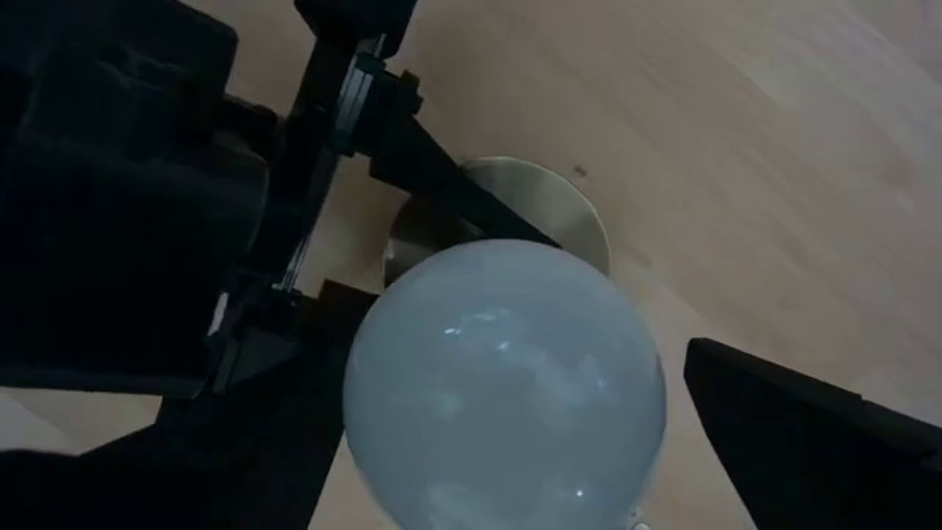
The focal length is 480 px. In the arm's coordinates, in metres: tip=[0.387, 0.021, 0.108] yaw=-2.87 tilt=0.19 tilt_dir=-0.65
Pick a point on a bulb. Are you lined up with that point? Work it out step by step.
Bulb: at (505, 384)
Spot straight below the gripper: (520, 348)
Error right in the image: about -0.002 m
Error up in the image: about 0.005 m, after correcting for the viewing angle (in raw pixels, the point is below the landing spot)
Image right, in the arm's axes = (cos(yaw), sin(yaw)) = (cos(-2.87), sin(-2.87)) = (-0.963, -0.268)
Image up, in the arm's axes = (-sin(yaw), cos(yaw)) = (0.268, -0.963)
Move = error right * image right + error up * image up = -0.002 * (-0.963, -0.268) + 0.005 * (0.268, -0.963) = (0.003, -0.004) m
New position = tip + move = (0.387, 0.021) + (0.003, -0.004) = (0.390, 0.017) m
Length of the move = sqrt(0.003^2 + (-0.004)^2) = 0.005 m
Lined up (within 0.02 m)? 0.005 < 0.02, so yes
